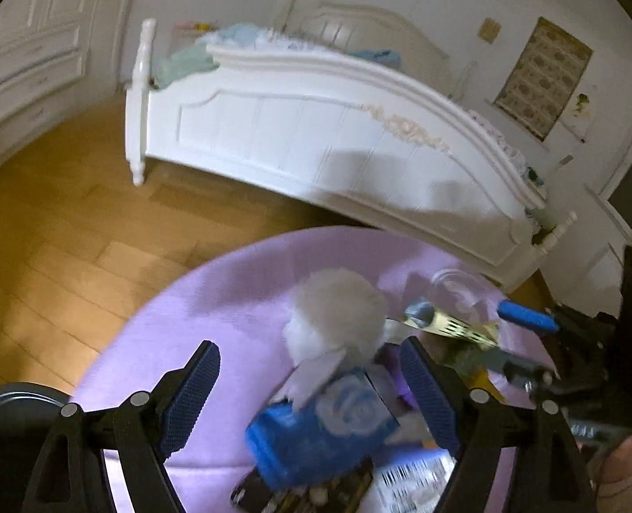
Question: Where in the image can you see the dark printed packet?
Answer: (302, 503)

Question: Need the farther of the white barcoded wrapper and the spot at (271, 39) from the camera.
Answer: The spot at (271, 39) is the more distant one.

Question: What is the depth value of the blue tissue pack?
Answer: 11.7 cm from the camera.

